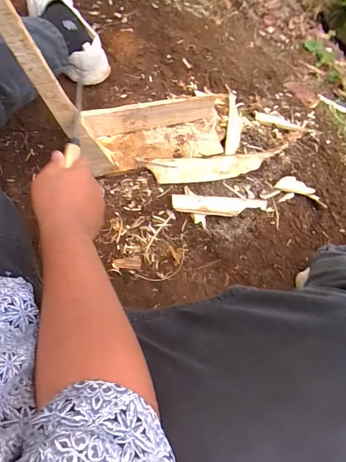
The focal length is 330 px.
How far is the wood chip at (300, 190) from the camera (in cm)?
72.9
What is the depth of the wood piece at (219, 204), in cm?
66.2
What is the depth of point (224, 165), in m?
0.674
